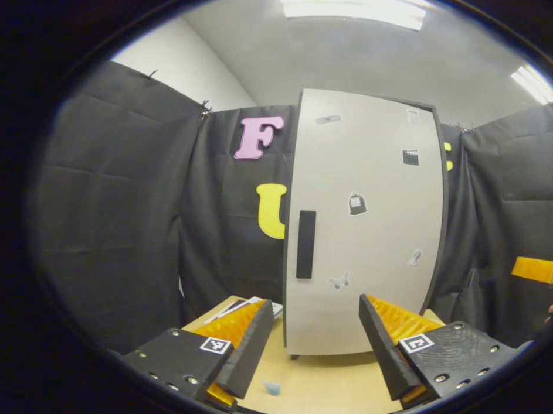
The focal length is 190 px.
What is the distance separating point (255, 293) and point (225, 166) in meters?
0.910

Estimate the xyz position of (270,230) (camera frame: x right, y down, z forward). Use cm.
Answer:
(-3.7, 14.3, 100.8)

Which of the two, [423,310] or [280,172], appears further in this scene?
[280,172]

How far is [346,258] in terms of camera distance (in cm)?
40.4

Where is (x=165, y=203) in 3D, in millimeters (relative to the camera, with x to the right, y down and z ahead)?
(-695, -27, 1008)

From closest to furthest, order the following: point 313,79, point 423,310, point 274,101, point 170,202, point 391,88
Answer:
point 423,310
point 170,202
point 391,88
point 313,79
point 274,101

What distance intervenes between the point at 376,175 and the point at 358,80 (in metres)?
2.419

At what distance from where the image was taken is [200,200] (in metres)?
1.126

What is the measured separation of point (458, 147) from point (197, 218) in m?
1.583

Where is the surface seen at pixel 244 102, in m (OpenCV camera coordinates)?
(-0.576, -1.811, 2.443)

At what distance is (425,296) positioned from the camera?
1.089ft

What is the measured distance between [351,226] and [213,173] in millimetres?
1009

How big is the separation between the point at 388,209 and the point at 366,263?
0.513 feet

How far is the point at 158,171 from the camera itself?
0.960 meters

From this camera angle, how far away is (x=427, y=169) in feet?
1.161

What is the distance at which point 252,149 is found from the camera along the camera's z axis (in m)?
1.142

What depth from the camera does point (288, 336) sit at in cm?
44.1

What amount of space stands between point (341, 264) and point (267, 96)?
3.131 meters

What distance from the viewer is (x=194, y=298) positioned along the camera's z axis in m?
1.086

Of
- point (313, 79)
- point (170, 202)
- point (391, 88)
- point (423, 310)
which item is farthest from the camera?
point (313, 79)

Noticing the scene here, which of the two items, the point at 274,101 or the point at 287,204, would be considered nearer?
the point at 287,204

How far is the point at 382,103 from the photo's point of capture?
39.4 cm

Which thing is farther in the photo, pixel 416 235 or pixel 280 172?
pixel 280 172
